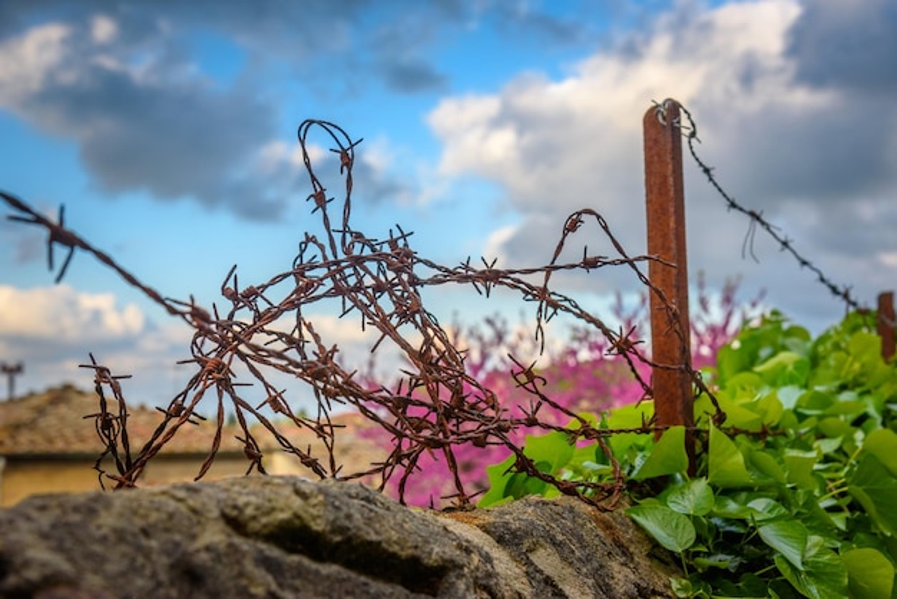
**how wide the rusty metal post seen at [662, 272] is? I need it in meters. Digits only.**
0.04

